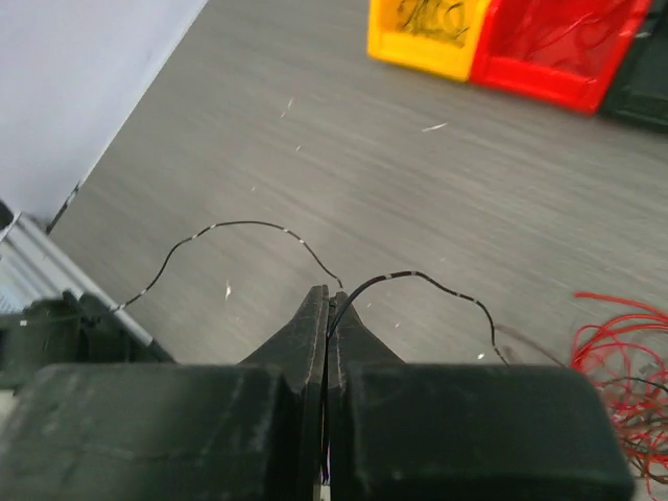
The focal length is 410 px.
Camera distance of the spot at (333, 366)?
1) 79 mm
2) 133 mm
1

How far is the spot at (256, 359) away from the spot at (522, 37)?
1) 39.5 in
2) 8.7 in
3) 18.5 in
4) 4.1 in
3

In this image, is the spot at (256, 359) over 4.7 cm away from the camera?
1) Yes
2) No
1

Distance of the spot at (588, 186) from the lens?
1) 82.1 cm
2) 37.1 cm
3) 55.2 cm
2

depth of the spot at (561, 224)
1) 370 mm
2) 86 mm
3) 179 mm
1

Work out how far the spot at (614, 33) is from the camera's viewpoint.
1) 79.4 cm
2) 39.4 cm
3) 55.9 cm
2

